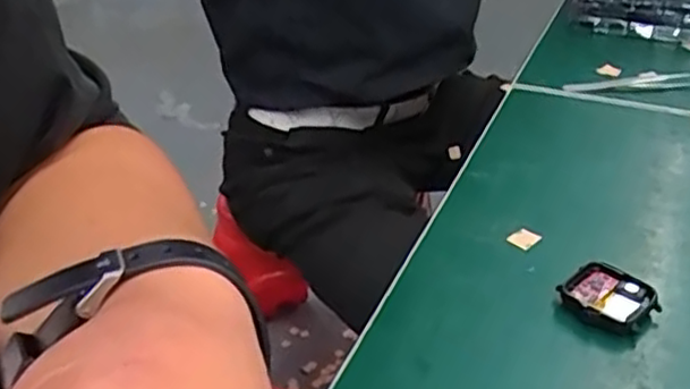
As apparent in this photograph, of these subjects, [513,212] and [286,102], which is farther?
[286,102]

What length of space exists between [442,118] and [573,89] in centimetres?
42.2

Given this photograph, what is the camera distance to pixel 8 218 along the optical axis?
0.989ft

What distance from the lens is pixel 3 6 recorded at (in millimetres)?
290

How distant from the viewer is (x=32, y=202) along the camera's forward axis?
0.307 meters

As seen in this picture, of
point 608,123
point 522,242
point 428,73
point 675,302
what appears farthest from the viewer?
point 428,73

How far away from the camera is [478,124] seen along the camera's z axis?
1008 mm

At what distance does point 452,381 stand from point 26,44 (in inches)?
9.10

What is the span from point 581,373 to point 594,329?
0.097 feet

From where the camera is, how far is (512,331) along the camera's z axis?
0.384 metres

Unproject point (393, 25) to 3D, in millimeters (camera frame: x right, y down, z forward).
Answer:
(50, -170, 757)

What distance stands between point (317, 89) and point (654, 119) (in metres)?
0.358

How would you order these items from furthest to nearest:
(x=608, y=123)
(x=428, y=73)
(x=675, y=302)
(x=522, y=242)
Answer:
(x=428, y=73) → (x=608, y=123) → (x=522, y=242) → (x=675, y=302)

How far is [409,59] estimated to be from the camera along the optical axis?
0.767m

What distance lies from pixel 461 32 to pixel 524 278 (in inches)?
18.15

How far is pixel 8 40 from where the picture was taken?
0.958ft

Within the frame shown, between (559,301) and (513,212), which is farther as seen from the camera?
(513,212)

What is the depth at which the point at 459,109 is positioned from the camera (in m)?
1.027

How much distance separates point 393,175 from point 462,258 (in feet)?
1.324

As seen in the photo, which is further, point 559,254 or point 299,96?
point 299,96

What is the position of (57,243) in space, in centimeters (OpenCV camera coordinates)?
(-10.9, 1.9, 30.2)

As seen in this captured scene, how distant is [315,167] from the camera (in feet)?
2.677

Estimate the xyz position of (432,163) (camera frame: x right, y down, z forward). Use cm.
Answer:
(11.0, -3.8, 92.8)
